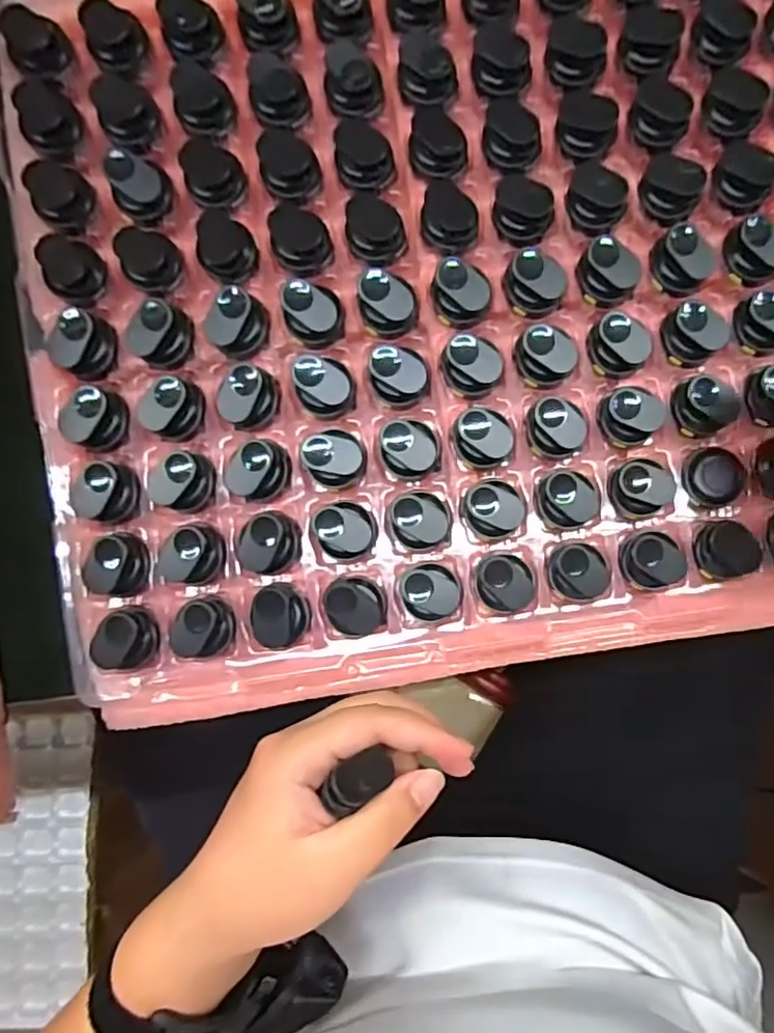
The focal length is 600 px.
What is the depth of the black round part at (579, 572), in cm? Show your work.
Edge pixels: (547, 572), (611, 572)
Real size ~ 3.1 cm
Apparent size = 611 - 547 = 64 px
Depth = focal length * real size / apparent size = 600 * 3.1 / 64 = 29.1 cm
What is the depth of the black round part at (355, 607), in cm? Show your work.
Edge pixels: (323, 607), (385, 607)
Real size ~ 3.0 cm
Apparent size = 385 - 323 = 62 px
Depth = focal length * real size / apparent size = 600 * 3.0 / 62 = 29.0 cm
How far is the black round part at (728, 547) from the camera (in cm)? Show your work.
Edge pixels: (693, 550), (762, 550)
Real size ~ 3.4 cm
Apparent size = 762 - 693 = 69 px
Depth = focal length * real size / apparent size = 600 * 3.4 / 69 = 29.6 cm
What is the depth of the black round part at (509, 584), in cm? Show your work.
Edge pixels: (475, 584), (535, 584)
Real size ~ 2.9 cm
Apparent size = 535 - 475 = 60 px
Depth = focal length * real size / apparent size = 600 * 2.9 / 60 = 29.0 cm
